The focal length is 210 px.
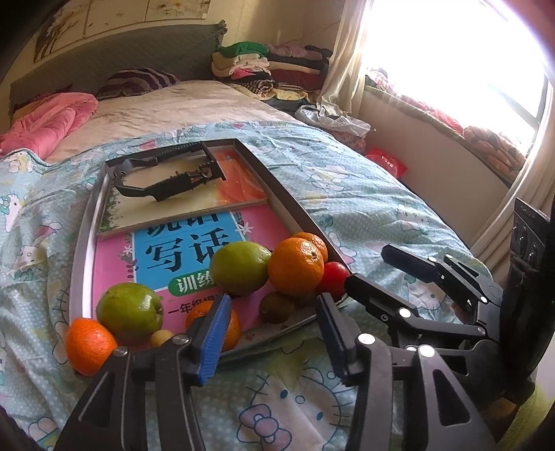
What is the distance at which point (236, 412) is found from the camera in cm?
11.1

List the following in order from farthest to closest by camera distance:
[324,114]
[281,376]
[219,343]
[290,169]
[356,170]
1. [324,114]
2. [356,170]
3. [290,169]
4. [281,376]
5. [219,343]

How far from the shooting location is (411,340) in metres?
0.089

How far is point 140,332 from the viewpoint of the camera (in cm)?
11.2

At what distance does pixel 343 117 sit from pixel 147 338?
1.593 metres

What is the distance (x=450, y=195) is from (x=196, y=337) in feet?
5.437

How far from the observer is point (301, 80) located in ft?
4.521

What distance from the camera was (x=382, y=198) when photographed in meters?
0.325

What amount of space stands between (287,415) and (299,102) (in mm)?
1839

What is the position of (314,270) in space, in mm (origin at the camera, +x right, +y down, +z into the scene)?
(25, 18, 138)

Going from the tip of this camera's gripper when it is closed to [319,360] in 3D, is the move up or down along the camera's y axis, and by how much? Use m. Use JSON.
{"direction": "down", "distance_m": 0.062}

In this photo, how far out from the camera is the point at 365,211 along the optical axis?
27.2cm

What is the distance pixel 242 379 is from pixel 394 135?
1.781 metres

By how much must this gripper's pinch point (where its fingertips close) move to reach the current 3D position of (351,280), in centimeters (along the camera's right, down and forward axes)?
(5.2, -0.9, 0.7)

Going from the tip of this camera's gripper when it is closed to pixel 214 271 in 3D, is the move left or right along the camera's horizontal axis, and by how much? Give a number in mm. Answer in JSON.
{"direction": "left", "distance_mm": 47}

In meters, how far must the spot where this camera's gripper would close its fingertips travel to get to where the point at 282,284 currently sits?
0.013

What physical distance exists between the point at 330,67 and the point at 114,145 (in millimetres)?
1752

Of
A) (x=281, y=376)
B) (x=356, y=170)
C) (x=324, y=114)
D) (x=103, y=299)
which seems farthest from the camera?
(x=324, y=114)

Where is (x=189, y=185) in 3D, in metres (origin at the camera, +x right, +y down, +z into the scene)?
(-0.099, -0.066, 0.224)

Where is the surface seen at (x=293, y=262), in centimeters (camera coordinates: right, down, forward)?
(1.1, 1.3, 13.5)

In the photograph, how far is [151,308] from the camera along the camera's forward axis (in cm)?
12.2

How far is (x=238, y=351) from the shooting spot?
119mm

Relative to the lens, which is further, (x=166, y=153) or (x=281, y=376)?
(x=166, y=153)

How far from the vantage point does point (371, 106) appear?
4.493 ft

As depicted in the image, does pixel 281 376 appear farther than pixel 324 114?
No

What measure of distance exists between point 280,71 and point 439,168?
55.73 inches
